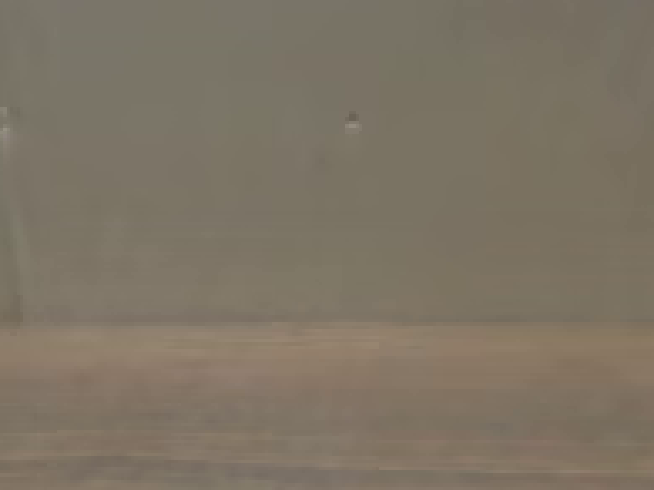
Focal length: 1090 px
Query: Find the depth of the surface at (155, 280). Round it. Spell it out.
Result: Sixty-three centimetres
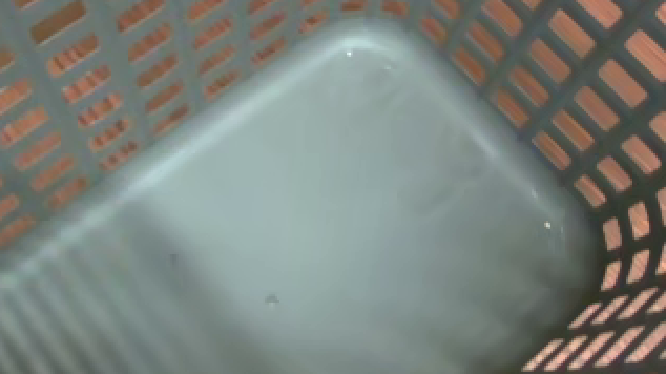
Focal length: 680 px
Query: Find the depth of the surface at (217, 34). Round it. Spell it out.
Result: Thirty-eight centimetres
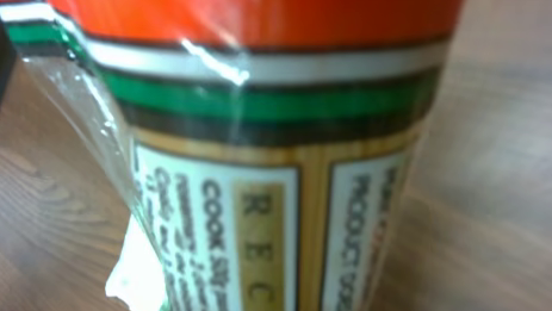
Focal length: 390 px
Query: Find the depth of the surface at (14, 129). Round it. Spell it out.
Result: Forty-nine centimetres
